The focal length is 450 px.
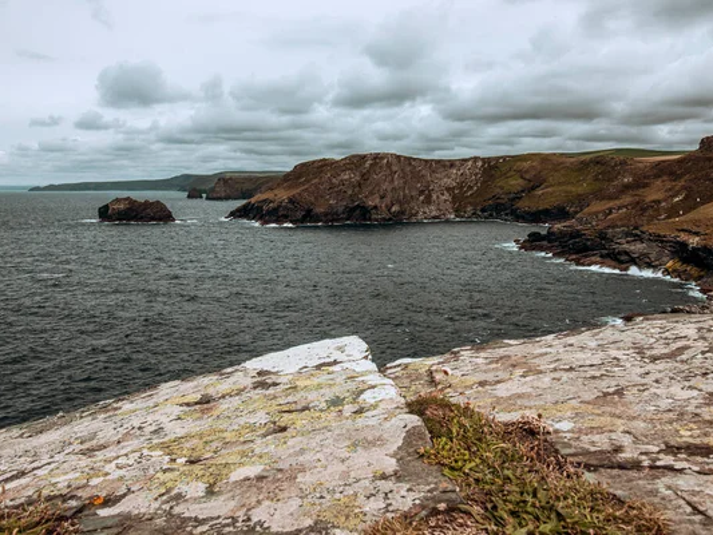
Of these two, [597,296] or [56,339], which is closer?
[56,339]

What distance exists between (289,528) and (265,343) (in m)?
38.2

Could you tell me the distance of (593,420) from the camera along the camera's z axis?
8.31 m

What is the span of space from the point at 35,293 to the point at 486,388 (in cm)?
6688

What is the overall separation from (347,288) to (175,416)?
55320 millimetres

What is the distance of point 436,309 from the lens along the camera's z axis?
54113 millimetres

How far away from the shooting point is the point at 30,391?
107ft

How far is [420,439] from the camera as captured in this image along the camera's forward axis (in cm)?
761

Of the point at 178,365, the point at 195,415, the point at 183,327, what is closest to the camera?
the point at 195,415

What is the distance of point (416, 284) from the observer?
6982cm

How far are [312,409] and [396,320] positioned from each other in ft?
131

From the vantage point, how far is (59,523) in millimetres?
6343

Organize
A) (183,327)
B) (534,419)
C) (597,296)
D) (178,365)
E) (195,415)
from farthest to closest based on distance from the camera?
(597,296)
(183,327)
(178,365)
(195,415)
(534,419)

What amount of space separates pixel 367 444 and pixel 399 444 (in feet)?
1.88

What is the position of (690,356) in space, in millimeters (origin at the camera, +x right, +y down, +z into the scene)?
(8530, 2273, 11225)

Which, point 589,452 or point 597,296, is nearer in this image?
point 589,452

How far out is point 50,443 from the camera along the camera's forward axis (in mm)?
11953

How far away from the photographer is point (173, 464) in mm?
8286

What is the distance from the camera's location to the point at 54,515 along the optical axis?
21.4 ft

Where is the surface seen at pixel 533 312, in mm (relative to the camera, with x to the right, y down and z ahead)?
(20832, 5303, 52416)

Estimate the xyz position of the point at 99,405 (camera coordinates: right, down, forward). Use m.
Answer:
(-9.64, 5.22, 17.21)

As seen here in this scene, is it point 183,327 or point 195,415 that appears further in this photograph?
point 183,327

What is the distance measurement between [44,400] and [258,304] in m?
27.9
